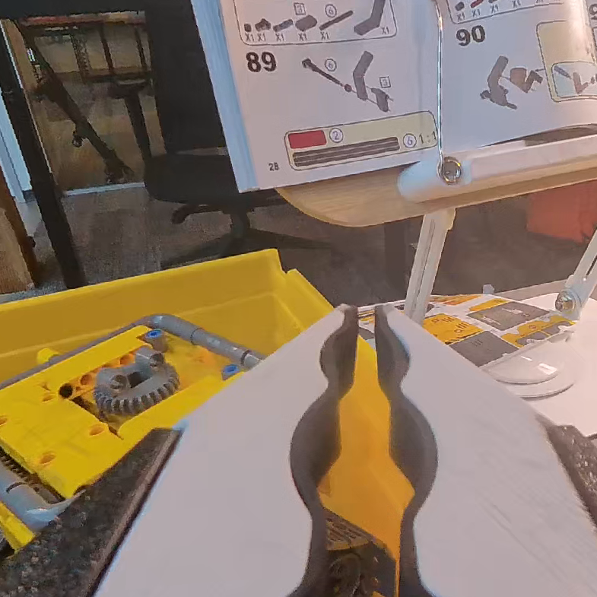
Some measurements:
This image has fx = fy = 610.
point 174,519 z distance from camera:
8 cm.
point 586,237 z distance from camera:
216 cm.
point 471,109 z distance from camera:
28 cm.
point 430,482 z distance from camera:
9 cm.
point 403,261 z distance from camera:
217 cm.
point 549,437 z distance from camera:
9 cm.
